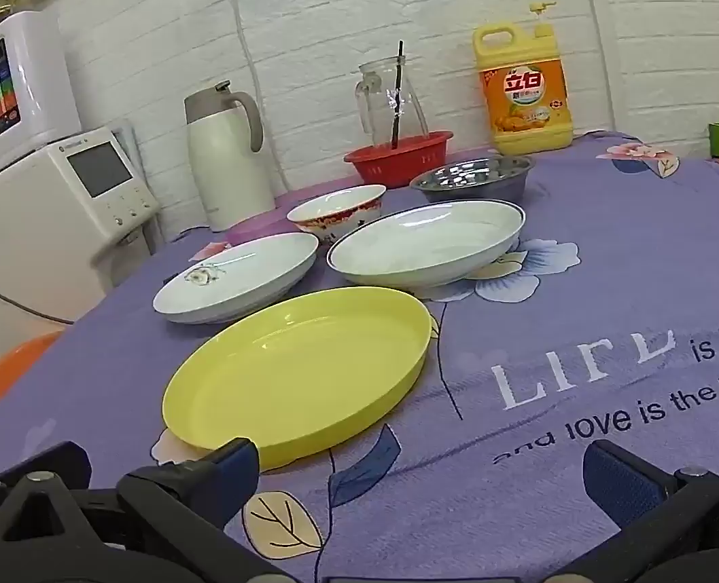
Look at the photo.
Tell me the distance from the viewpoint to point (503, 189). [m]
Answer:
0.497 meters
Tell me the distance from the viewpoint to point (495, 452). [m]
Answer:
0.209 meters
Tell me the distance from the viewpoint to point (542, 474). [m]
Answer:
0.187 meters
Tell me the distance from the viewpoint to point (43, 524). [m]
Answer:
0.072 meters
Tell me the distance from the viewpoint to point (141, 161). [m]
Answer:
0.976 meters
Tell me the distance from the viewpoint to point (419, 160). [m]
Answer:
0.762 meters
